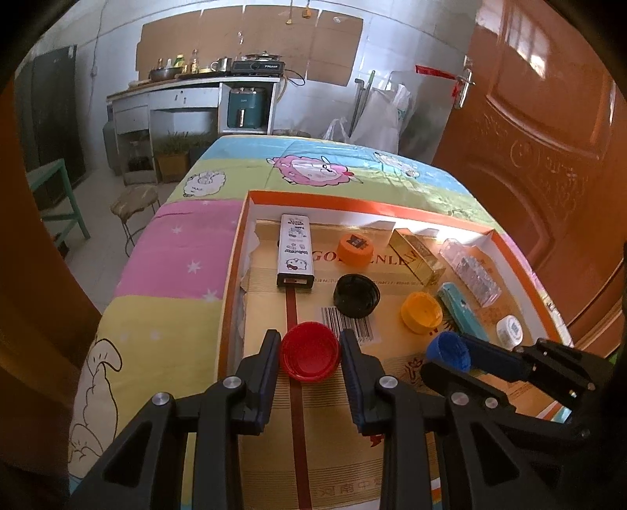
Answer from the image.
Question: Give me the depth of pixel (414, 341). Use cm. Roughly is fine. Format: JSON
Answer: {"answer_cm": 15}

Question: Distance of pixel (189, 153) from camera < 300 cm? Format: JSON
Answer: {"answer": true}

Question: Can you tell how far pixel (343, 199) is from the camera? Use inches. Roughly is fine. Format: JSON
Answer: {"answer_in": 8}

